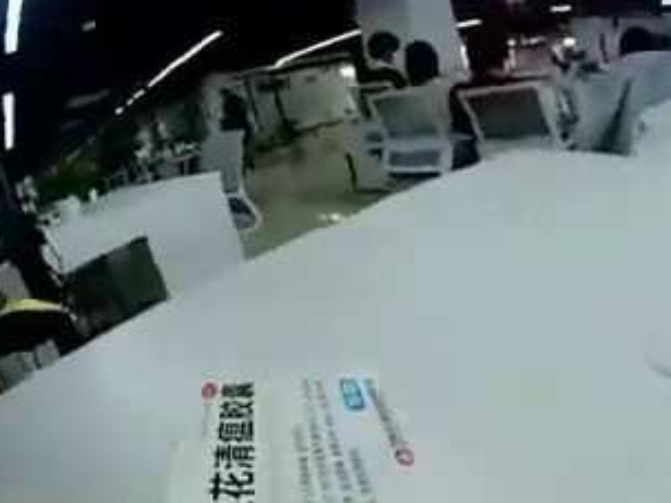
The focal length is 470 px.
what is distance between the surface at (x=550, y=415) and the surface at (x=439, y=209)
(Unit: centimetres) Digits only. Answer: 38.0
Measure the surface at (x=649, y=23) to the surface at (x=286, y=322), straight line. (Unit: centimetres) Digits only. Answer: 318.6
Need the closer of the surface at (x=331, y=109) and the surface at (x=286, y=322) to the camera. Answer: surface at (x=286, y=322)
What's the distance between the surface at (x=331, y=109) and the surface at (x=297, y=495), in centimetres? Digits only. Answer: 486.4
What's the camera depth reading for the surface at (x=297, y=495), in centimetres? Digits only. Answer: 10.5
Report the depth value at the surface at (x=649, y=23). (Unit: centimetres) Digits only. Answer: 224.2
